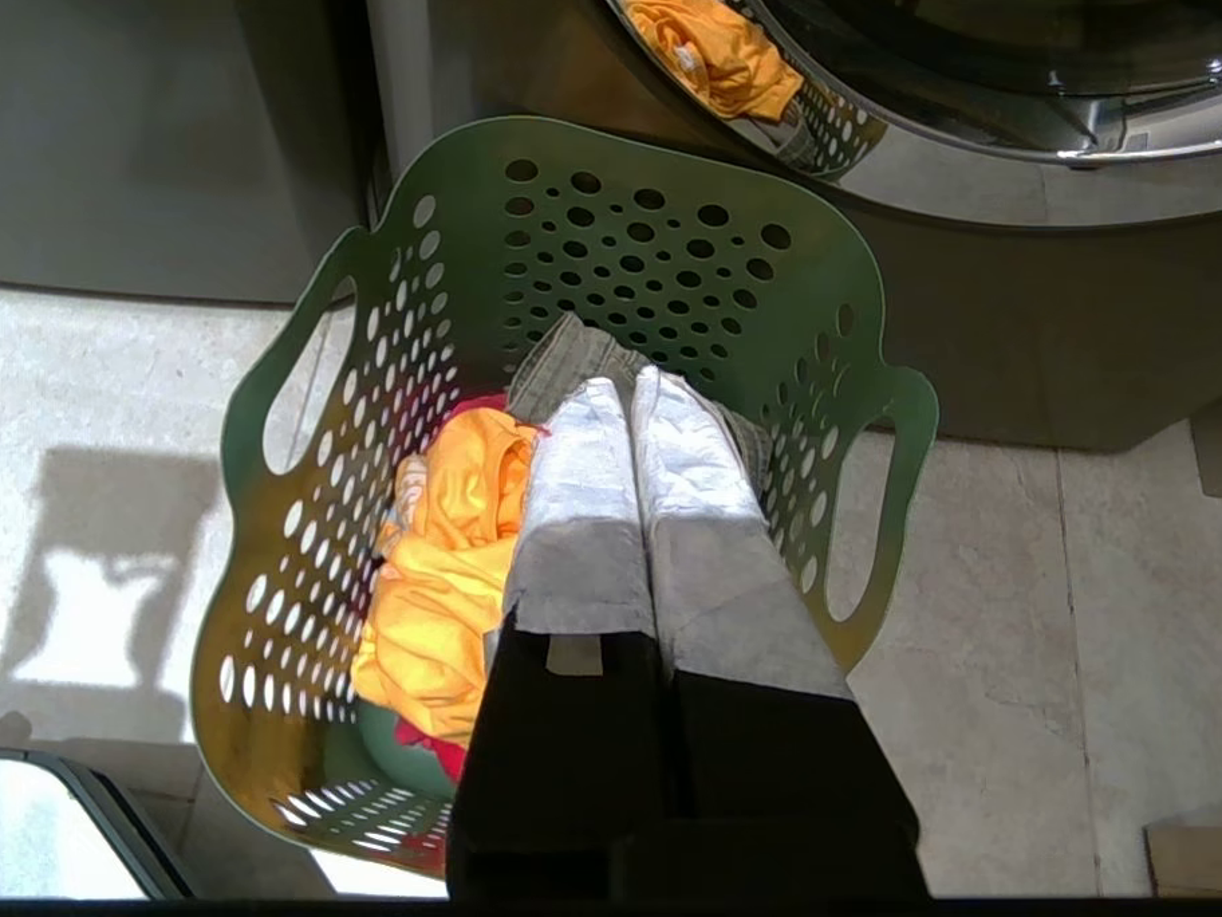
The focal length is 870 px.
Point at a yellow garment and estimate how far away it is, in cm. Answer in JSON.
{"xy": [445, 557], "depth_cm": 51.4}
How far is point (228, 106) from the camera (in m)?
0.542
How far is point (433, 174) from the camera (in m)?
0.490
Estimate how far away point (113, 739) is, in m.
0.636
